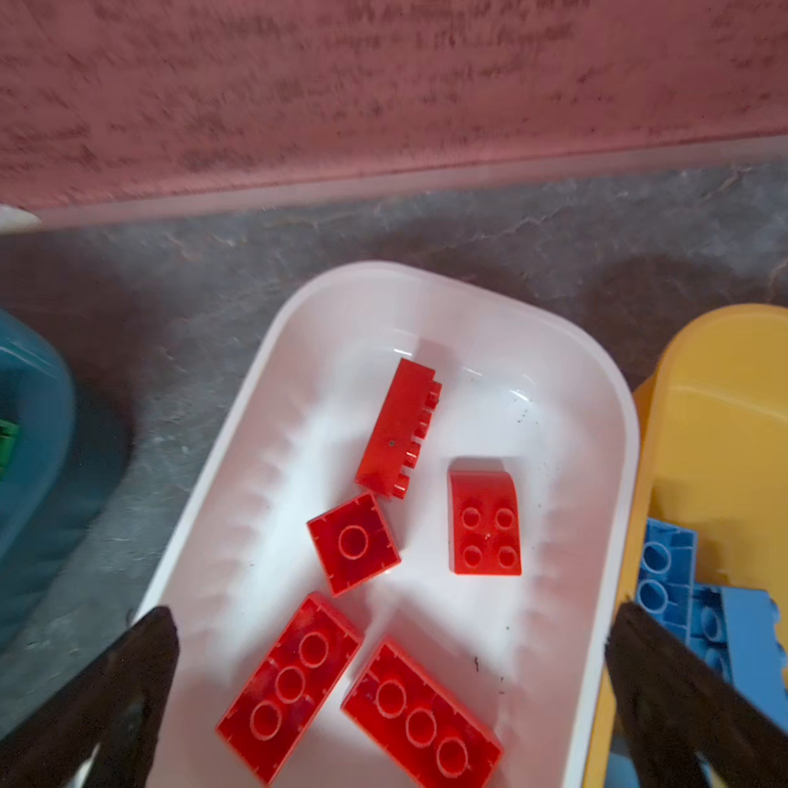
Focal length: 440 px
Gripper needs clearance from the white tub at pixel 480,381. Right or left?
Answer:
left
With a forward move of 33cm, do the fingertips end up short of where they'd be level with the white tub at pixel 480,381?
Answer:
no
